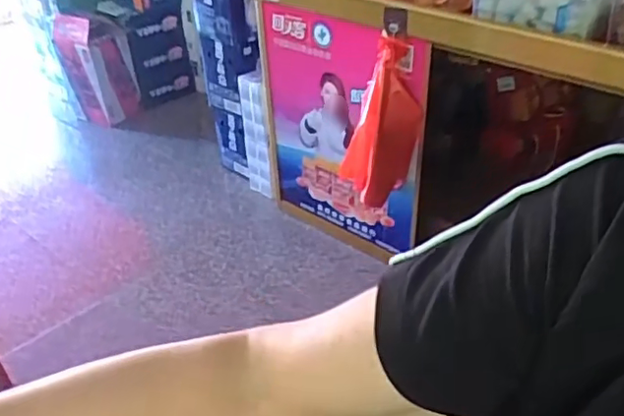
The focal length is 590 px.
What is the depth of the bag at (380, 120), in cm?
147.3
